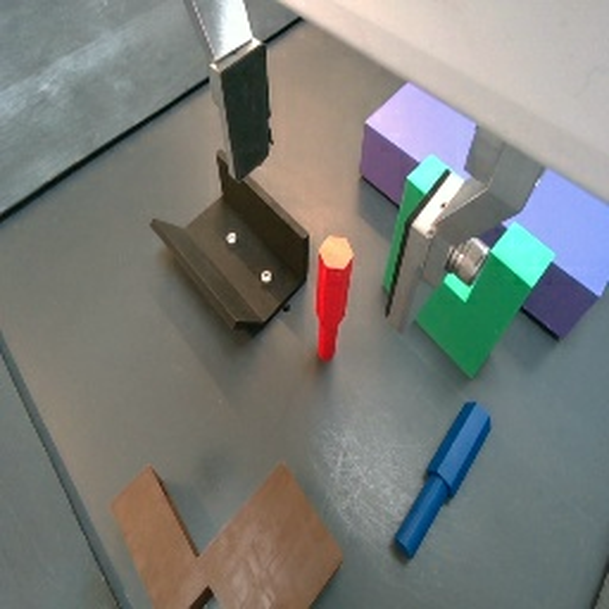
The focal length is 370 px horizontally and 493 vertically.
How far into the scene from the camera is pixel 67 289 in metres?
0.35

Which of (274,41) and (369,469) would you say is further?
(274,41)

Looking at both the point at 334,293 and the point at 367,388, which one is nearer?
the point at 334,293

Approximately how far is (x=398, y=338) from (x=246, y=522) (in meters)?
0.17

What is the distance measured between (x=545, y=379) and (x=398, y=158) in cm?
19.6

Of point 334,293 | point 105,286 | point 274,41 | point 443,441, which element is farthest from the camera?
point 274,41

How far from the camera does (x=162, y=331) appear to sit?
0.33m

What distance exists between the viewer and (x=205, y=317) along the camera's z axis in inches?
13.22

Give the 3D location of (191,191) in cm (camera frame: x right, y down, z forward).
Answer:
(-11.6, -9.2, 40.4)

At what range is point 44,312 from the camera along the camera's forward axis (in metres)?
0.34

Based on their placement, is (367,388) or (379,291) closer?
(367,388)

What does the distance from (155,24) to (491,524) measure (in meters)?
0.53

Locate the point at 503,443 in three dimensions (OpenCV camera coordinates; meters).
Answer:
(0.160, 0.082, 0.286)

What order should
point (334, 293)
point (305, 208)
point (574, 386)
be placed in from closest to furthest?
point (334, 293) → point (574, 386) → point (305, 208)

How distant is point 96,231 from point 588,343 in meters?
0.47

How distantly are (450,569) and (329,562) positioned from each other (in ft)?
0.29

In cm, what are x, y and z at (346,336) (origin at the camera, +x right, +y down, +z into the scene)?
(4.3, 2.1, 32.8)

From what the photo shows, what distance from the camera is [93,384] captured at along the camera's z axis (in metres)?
0.31

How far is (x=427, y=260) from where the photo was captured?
10.7 cm

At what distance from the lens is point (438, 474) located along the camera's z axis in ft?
0.85

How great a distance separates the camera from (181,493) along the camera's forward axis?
0.27 m

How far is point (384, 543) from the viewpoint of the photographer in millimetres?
257

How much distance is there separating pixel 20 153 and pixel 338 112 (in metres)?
0.36
